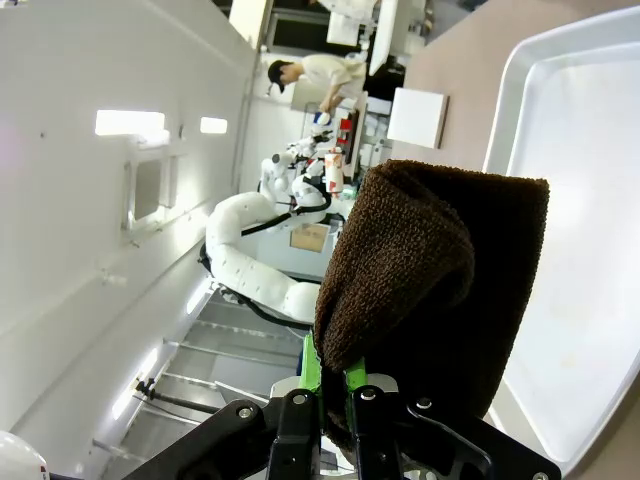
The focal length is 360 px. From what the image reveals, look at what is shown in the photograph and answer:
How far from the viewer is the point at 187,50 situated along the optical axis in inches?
123.16

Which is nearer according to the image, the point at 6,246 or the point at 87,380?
the point at 6,246

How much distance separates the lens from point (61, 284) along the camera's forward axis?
1.918m

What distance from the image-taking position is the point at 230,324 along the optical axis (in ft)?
15.850

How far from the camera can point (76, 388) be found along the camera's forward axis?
6.826ft

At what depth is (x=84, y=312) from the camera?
2199mm

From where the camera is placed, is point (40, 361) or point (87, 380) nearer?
point (40, 361)

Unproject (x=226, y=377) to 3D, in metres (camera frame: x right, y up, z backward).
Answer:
(-1.057, -1.480, -3.881)

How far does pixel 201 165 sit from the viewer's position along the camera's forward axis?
4178mm

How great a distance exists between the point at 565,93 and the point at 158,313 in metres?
3.871

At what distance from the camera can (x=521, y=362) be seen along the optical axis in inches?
11.76

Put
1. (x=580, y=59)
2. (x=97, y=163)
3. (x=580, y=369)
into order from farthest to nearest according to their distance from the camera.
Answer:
(x=97, y=163), (x=580, y=59), (x=580, y=369)

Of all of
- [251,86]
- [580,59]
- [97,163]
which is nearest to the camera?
[580,59]

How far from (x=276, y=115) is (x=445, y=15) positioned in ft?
11.101

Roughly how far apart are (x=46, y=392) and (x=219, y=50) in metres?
4.067

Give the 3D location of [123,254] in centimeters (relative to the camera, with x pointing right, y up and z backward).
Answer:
(-161.0, -6.2, -270.7)

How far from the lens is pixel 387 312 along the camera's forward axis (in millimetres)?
108

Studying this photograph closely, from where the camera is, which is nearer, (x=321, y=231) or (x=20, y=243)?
(x=20, y=243)

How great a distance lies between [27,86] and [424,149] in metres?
1.926

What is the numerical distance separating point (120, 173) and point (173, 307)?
1.923 m

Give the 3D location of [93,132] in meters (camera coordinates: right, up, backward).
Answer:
(-1.511, 0.765, -2.033)

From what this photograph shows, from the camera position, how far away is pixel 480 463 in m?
0.074

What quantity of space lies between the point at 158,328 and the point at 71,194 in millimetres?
2041
